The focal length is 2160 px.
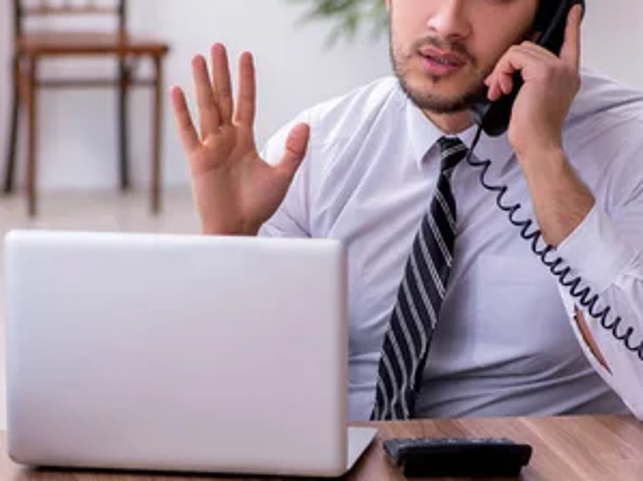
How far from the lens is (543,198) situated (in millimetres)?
2271

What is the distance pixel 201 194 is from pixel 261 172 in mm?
69

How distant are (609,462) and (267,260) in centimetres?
41

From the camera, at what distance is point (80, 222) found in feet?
20.8

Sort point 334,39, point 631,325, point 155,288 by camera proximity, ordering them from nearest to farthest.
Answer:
1. point 155,288
2. point 631,325
3. point 334,39

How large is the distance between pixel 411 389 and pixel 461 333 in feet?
0.31

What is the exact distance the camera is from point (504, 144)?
2.53 metres

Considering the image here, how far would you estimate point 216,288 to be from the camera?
74.3 inches

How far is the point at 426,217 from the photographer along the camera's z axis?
8.17 ft

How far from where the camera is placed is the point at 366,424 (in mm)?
2156

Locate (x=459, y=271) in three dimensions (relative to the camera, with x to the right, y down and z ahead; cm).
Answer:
(16, 4, 250)

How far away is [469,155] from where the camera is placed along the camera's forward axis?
2.50 meters

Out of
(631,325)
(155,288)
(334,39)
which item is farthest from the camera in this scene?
(334,39)

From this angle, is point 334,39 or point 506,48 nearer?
point 506,48

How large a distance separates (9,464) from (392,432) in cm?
38

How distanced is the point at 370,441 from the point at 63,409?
0.31m

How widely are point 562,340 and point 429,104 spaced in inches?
12.3

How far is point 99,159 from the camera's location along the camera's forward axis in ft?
22.7

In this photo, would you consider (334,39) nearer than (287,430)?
No

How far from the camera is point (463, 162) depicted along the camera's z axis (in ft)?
8.33

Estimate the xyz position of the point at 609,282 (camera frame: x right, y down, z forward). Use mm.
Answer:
(298, 43, 2244)

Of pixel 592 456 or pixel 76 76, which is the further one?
pixel 76 76

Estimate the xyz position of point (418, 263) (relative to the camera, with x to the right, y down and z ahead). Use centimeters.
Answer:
(11, 3, 248)
